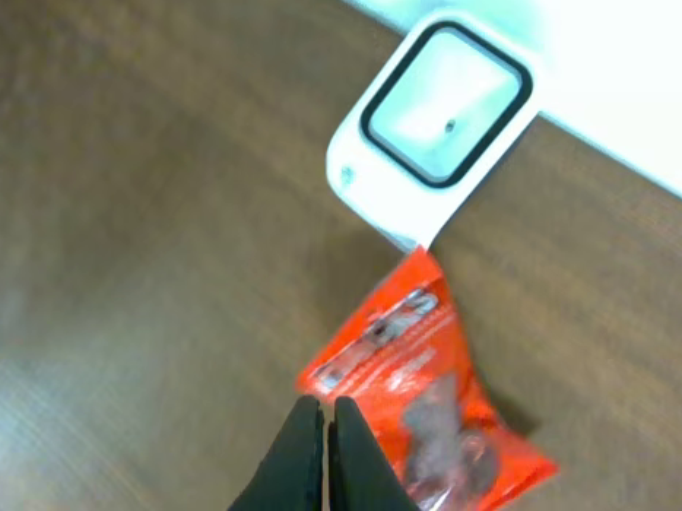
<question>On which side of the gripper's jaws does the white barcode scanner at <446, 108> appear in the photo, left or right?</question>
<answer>Right</answer>
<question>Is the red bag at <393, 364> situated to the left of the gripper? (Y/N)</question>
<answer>N</answer>
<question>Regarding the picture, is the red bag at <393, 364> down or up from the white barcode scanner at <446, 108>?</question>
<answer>Down</answer>
